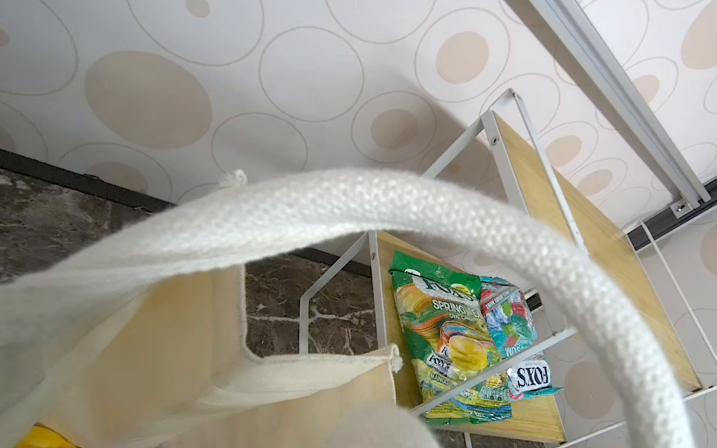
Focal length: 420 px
Along the viewing direction, how far away is the spot at pixel (660, 394)? -> It's 6.4 cm away.
What's the camera depth reading for the spot at pixel (192, 49)? -> It's roughly 43.5 cm from the lens.
Please determine how far apart the spot at pixel (87, 65) and the spot at pixel (372, 30) are. -> Just about 25.6 cm.
dist the spot at pixel (296, 185) to the spot at pixel (672, 202)? -> ~86.1 cm
